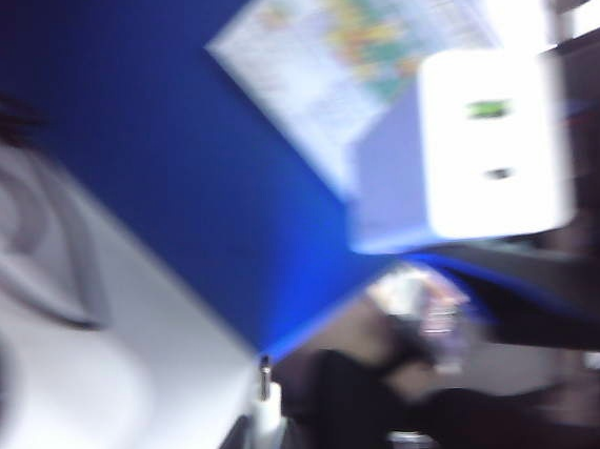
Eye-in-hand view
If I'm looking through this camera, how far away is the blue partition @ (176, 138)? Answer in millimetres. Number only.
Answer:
555
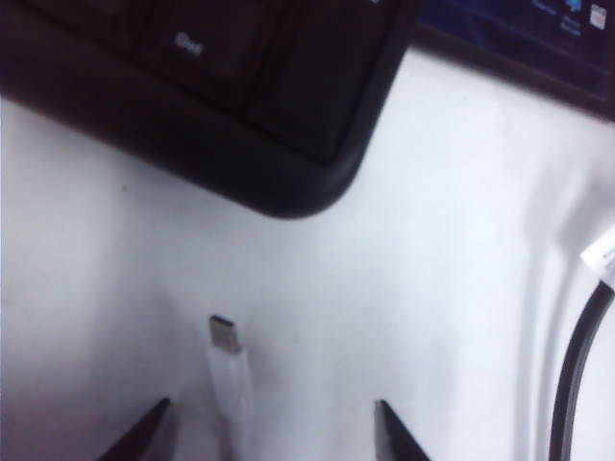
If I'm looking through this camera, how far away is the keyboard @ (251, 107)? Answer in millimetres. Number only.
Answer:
76
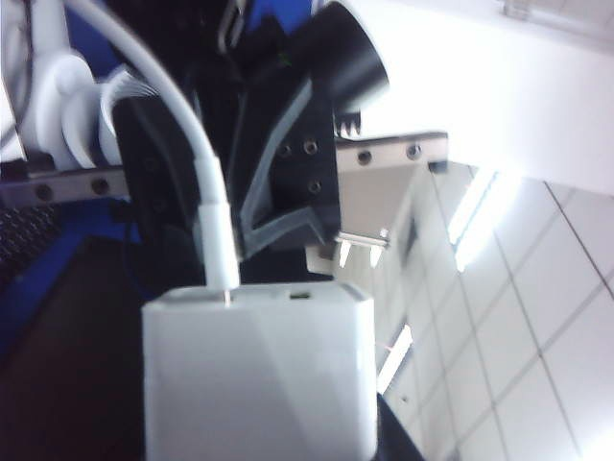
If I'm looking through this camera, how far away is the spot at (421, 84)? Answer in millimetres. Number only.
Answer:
1586
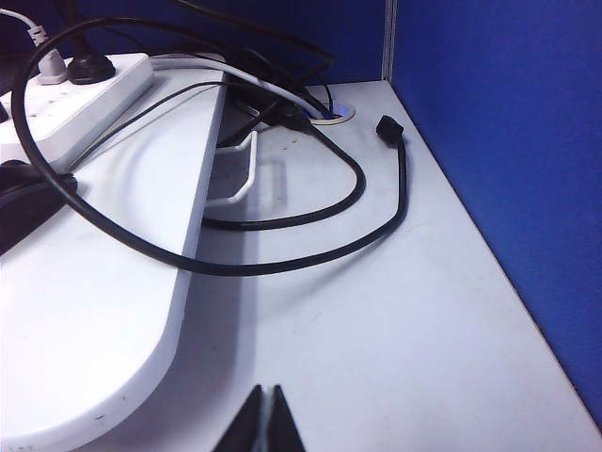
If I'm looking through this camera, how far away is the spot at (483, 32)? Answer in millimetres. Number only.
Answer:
287
